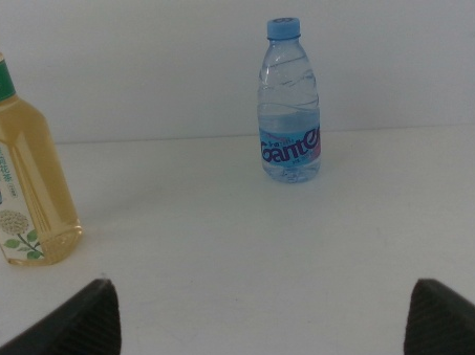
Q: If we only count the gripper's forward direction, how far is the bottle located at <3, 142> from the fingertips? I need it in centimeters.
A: That'd be 24.9 cm.
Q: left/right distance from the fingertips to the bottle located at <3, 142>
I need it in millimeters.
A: 185 mm left.
